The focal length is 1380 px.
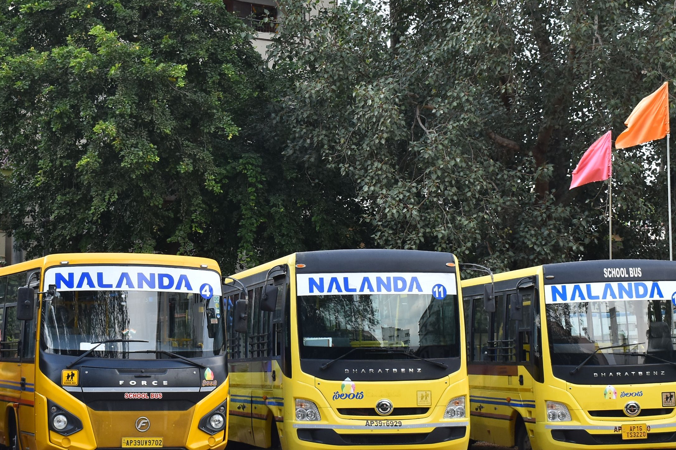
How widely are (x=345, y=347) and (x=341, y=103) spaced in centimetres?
888

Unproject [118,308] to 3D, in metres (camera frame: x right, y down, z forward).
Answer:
(-2.68, 1.03, 16.80)

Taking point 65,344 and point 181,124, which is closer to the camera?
point 65,344

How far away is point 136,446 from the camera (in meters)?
16.4

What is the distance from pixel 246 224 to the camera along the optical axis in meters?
27.0

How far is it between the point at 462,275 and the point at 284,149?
4.76m

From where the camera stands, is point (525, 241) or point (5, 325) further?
point (525, 241)

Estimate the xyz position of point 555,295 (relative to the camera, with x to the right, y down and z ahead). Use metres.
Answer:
(2.86, 0.93, 18.57)

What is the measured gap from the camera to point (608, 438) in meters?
18.1

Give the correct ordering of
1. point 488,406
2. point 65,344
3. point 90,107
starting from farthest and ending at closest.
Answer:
1. point 90,107
2. point 488,406
3. point 65,344

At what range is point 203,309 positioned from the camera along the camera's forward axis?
17132 millimetres

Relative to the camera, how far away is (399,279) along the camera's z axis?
57.6ft

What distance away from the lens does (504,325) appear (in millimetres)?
19950

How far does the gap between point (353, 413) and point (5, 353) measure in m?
4.83

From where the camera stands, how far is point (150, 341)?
54.9 ft

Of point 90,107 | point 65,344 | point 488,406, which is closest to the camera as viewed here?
point 65,344

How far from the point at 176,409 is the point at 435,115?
32.5 feet

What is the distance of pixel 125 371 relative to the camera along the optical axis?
16479mm

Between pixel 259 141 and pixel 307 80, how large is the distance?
2918mm

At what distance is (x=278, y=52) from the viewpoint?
2873 centimetres

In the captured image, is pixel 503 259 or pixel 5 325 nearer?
pixel 5 325

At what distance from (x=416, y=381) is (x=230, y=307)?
407 cm

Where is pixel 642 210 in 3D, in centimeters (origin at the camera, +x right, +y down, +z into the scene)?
(554, -26, 2580)
